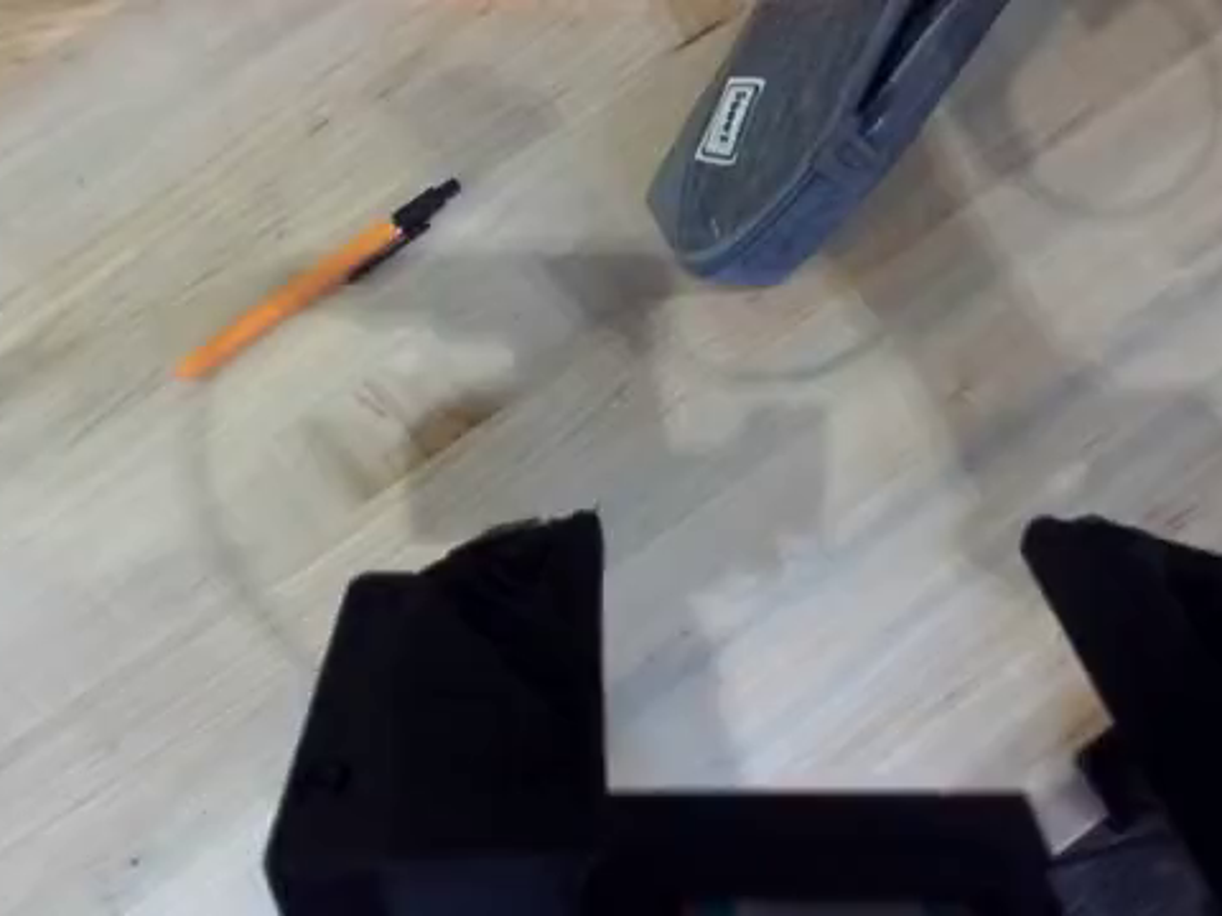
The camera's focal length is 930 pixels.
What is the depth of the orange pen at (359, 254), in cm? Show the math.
Physical span ≈ 14.7 cm
Endpoints: (179, 375), (458, 189)
Span in pixels = √((458 − 179)² + (375 − 189)²) = 335 px
Depth = focal length × physical span / span in pixels = 930 × 14.7 / 335 = 40.8 cm
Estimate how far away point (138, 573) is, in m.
0.410
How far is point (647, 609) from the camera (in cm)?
44.6
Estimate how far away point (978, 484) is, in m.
0.467
